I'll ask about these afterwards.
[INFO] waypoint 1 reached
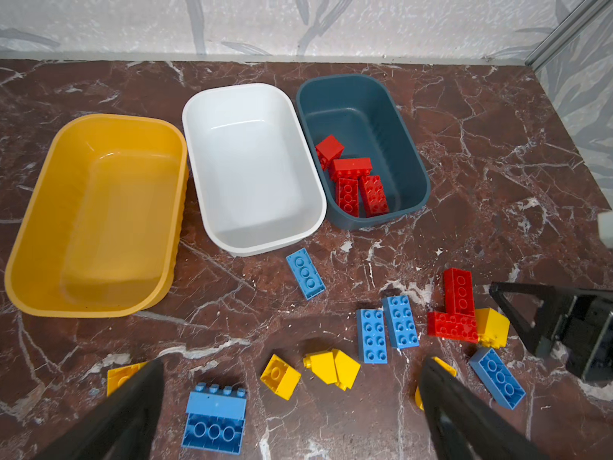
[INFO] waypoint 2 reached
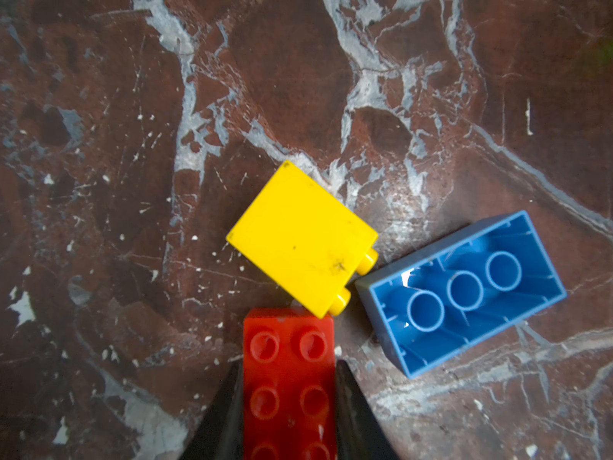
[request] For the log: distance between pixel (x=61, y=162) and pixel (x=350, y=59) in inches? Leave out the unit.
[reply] 5.5
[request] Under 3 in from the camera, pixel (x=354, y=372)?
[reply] No.
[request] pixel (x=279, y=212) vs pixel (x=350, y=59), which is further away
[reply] pixel (x=350, y=59)
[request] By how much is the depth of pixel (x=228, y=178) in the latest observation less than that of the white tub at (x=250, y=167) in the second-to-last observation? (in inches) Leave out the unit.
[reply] 12.0
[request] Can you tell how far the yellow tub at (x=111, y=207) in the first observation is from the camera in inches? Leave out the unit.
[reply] 13.9
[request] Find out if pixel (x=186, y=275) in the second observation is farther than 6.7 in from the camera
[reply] No.
